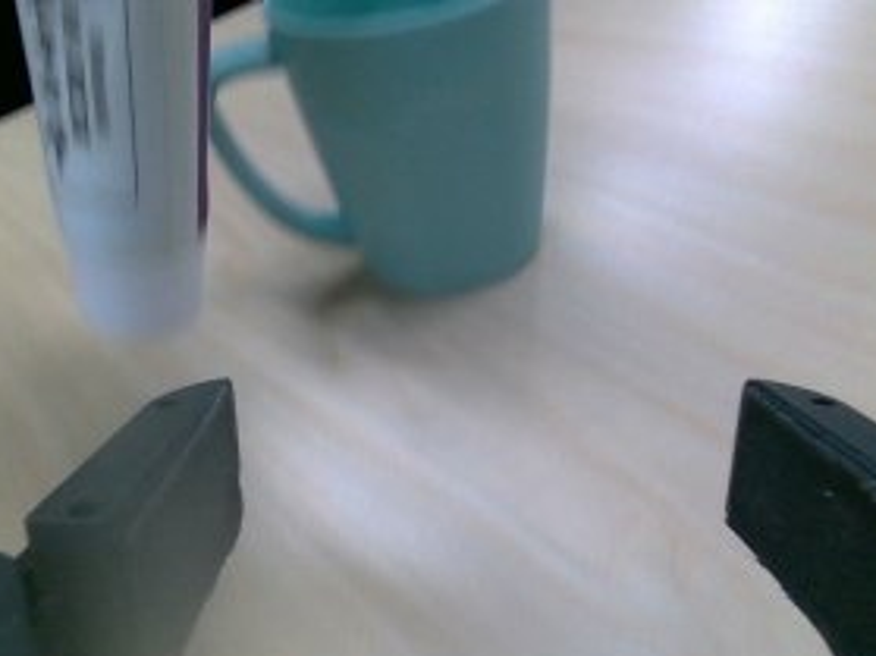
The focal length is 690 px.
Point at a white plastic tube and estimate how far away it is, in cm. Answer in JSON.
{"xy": [114, 51], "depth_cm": 12.0}
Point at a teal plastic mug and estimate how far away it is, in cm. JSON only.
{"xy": [419, 73], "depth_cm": 18.6}
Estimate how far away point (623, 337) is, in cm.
22.6
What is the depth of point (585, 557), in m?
0.17
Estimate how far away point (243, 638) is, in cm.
17.5
